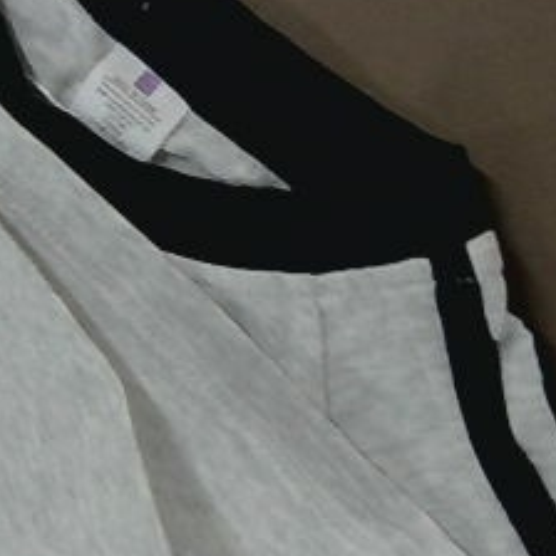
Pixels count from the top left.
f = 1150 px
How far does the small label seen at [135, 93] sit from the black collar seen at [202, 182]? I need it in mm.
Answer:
29
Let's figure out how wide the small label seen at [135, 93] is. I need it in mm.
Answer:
28
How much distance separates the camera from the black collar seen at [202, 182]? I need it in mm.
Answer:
289
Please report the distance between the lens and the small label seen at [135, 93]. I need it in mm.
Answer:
292
